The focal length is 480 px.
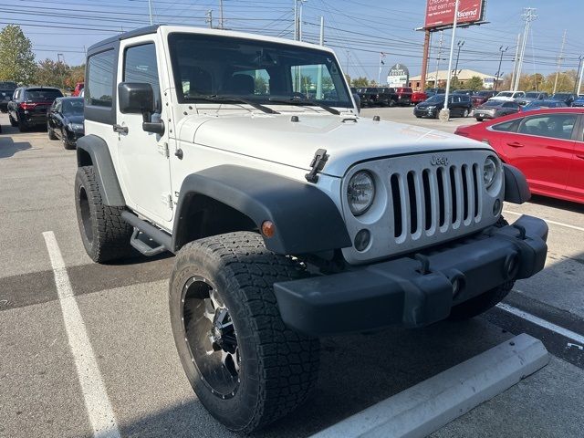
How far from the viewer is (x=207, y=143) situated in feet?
9.17

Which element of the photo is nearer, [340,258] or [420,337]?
[340,258]

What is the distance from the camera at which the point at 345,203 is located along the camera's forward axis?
6.98ft

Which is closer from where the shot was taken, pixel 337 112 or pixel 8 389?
pixel 8 389

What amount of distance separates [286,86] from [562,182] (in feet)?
17.2

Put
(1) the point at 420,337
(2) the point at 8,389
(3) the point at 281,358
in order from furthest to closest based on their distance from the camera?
(1) the point at 420,337
(2) the point at 8,389
(3) the point at 281,358

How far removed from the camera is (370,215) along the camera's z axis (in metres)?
2.22

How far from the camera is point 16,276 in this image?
4.37 m

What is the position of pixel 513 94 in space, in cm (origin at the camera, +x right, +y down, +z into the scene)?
(1861, -1048, 3997)

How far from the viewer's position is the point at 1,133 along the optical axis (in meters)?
17.8

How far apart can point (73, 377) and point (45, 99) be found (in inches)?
718

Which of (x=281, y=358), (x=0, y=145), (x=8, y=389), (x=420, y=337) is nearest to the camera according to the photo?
(x=281, y=358)

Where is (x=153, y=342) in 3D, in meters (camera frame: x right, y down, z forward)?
(-0.95, 0.85, 3.26)

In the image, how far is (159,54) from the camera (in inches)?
128

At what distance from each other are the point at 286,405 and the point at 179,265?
914 mm

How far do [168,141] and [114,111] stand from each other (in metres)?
1.11

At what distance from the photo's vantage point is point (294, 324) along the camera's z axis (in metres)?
1.93

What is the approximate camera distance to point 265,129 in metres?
2.75

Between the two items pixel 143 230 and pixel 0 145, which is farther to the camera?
pixel 0 145

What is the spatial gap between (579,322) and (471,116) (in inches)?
1268

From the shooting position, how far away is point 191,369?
267 cm

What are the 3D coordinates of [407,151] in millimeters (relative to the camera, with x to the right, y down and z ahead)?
(571, -332, 2350)

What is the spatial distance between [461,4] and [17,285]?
55985 mm
